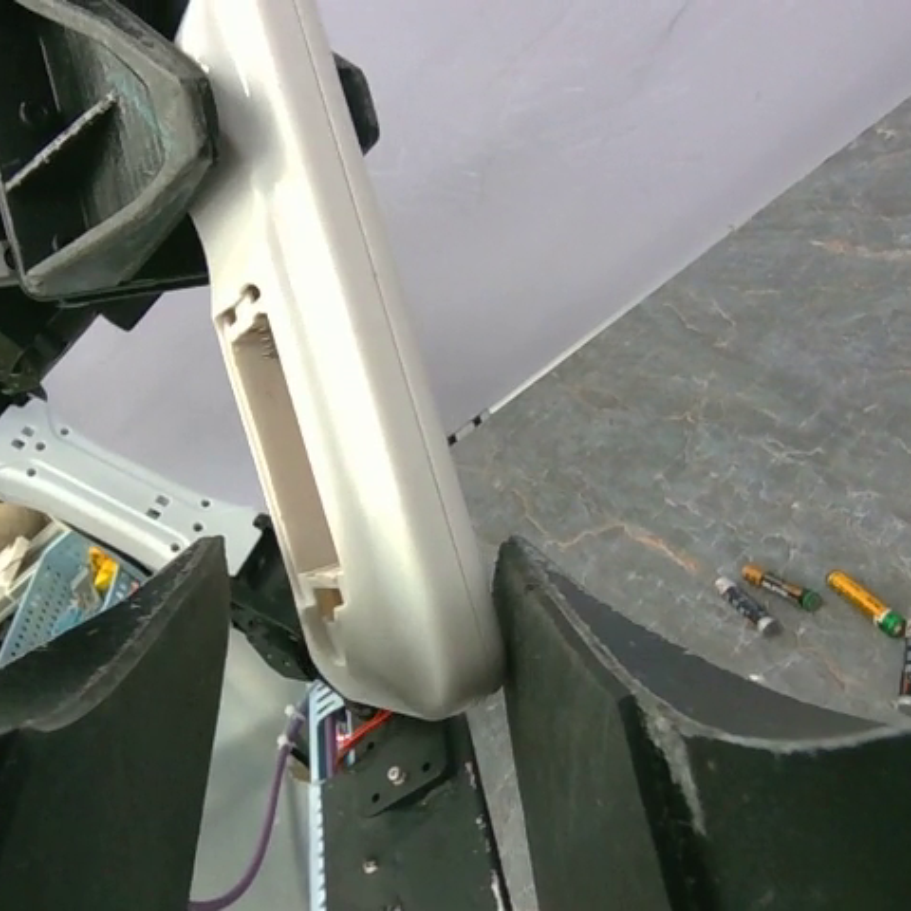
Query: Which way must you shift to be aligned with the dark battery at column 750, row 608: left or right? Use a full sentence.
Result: The dark battery at column 750, row 608 lies to the gripper's right.
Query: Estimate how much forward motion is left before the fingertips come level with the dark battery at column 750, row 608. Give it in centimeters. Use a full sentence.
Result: The approach-axis offset between the TCP and the dark battery at column 750, row 608 is 12.3 centimeters.
